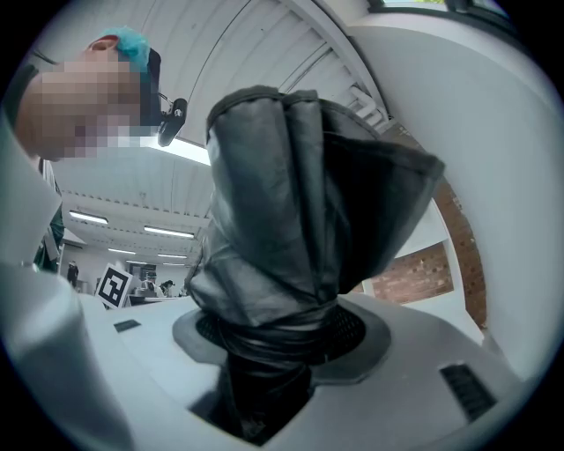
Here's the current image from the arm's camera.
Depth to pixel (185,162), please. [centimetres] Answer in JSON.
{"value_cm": 157.4}
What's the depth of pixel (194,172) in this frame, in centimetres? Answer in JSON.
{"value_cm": 178.2}
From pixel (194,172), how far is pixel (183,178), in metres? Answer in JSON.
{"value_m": 0.251}
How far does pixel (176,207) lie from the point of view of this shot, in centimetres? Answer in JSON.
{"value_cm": 243.8}
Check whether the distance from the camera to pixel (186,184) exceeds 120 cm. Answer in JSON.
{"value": true}
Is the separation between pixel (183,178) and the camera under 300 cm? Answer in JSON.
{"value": true}
